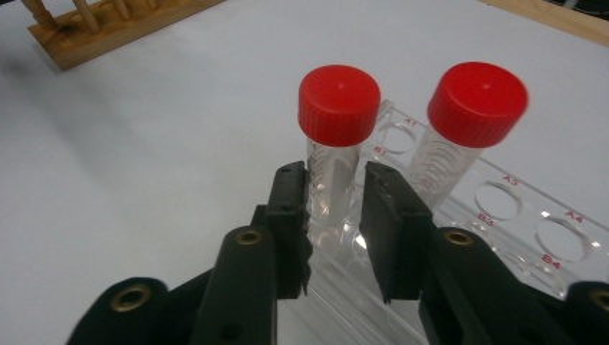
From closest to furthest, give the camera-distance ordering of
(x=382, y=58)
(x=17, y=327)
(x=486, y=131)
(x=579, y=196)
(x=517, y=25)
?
(x=486, y=131)
(x=17, y=327)
(x=579, y=196)
(x=382, y=58)
(x=517, y=25)

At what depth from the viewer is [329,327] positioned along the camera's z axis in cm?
16.0

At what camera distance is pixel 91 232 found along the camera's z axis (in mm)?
191

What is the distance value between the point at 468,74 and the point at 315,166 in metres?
0.045

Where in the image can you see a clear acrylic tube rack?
(504, 216)

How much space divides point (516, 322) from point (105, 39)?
0.360 m

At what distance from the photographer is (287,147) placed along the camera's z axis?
22.9cm

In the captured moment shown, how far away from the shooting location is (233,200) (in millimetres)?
203

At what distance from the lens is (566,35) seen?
1.003 feet

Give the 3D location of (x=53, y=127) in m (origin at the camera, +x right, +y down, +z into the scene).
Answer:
(-0.196, -0.035, 0.243)

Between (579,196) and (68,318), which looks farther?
(579,196)

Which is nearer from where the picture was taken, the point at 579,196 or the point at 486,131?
the point at 486,131

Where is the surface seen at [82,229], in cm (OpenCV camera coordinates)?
(-13.8, 3.6, 19.3)

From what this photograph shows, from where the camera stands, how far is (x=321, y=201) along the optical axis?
0.093 m

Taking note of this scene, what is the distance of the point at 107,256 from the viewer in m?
0.183

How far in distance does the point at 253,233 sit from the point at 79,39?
32.6cm

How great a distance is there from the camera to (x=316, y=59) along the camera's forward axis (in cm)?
28.8

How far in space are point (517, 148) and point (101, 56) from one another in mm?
368
